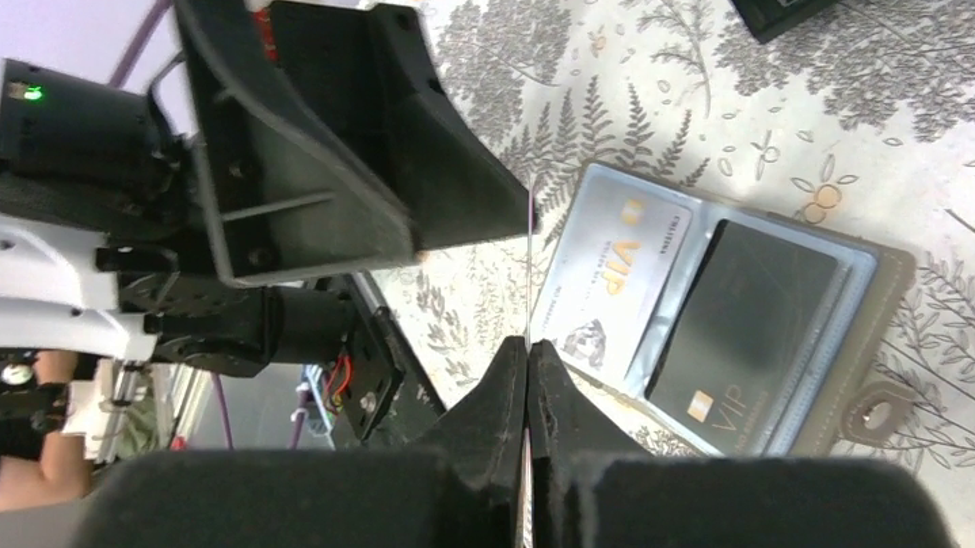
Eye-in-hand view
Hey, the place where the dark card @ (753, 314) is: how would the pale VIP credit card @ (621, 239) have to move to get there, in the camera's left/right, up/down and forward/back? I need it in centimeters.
right 4.4, then down 3.2, then back 4.6
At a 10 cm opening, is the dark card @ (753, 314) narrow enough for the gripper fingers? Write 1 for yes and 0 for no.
1
